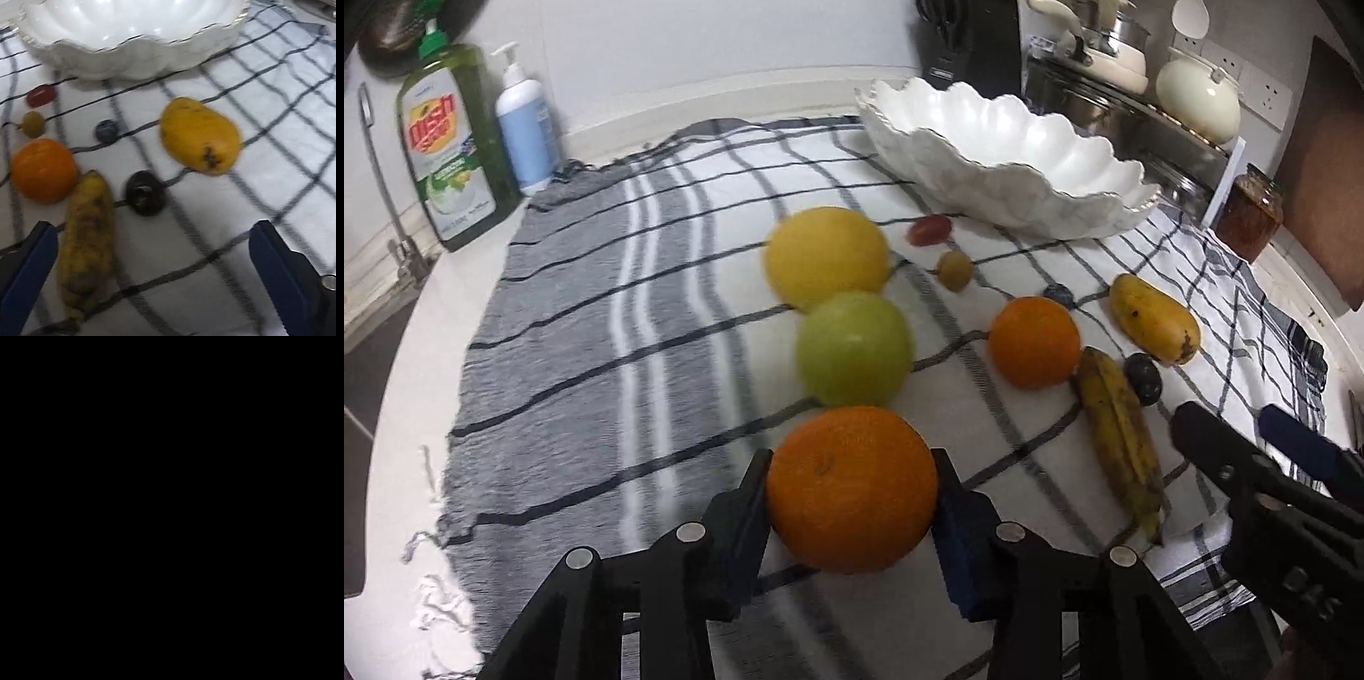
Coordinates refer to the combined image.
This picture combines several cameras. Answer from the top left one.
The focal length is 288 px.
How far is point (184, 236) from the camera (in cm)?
17.0
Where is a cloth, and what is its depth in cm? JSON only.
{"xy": [288, 123], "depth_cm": 23.8}
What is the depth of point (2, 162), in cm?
22.0
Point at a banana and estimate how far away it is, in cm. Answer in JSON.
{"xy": [88, 235], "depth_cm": 14.8}
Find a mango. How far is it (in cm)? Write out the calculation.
Location: (200, 135)
Opposite edges: (182, 165), (214, 110)
Span in pixels = sqrt((214 - 182)^2 + (165 - 110)^2) = 64 px
Real span: about 4.5 cm
Depth = focal length * real span / span in pixels = 288 * 4.5 / 64 = 20.2 cm
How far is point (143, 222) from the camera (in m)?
0.179
